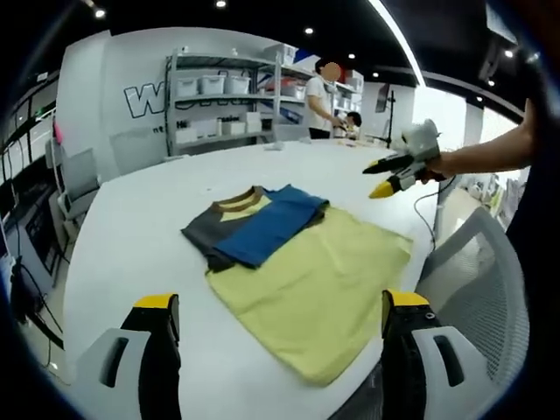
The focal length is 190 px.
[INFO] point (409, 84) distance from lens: 12.1 feet.
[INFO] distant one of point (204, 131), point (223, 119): Point (223, 119).
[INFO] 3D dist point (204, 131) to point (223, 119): 2.1 feet.
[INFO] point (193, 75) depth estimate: 6.4 feet.
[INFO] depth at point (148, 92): 5.3 feet.
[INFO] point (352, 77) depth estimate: 12.3 feet.
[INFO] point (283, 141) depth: 5.0 feet.
